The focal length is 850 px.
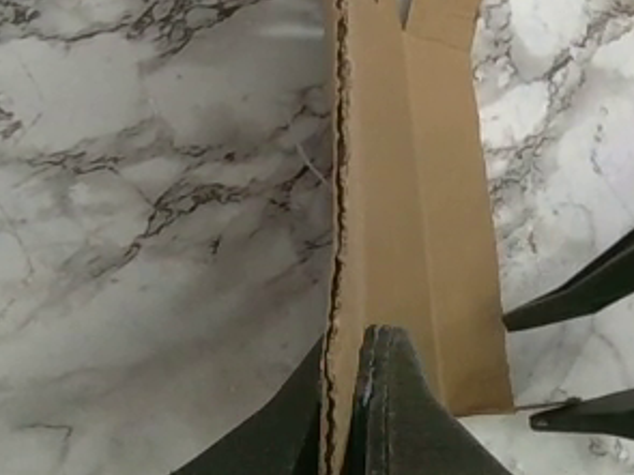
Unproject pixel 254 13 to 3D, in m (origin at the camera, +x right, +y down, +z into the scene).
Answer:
(-0.025, -0.093, 0.354)

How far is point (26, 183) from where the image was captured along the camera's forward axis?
0.293 meters

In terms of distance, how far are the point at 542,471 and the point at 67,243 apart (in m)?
0.233

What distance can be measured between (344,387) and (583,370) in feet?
1.080

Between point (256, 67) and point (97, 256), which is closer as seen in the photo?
point (97, 256)

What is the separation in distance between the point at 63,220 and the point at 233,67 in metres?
0.094

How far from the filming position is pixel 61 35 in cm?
31.0

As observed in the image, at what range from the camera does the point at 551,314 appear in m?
0.324

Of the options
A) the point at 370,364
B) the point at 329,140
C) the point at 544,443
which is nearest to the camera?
the point at 370,364

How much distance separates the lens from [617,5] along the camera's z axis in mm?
489

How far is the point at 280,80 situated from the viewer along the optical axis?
0.354 meters

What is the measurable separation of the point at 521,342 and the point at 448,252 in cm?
6.4

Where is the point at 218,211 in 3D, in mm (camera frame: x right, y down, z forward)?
(-37, -10, 326)

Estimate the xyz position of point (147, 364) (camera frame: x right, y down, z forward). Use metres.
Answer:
(-0.058, 0.044, 0.299)

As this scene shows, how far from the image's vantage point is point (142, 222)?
12.22 inches

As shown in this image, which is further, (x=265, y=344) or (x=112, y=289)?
(x=265, y=344)

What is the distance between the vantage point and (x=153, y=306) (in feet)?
1.002

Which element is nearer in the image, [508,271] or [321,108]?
[321,108]

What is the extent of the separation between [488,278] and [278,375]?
109 millimetres

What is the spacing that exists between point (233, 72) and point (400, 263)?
0.102 metres

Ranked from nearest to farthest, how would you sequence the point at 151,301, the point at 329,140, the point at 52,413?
the point at 52,413 → the point at 151,301 → the point at 329,140

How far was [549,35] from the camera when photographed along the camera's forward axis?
450 millimetres

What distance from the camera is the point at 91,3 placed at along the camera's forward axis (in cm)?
31.9
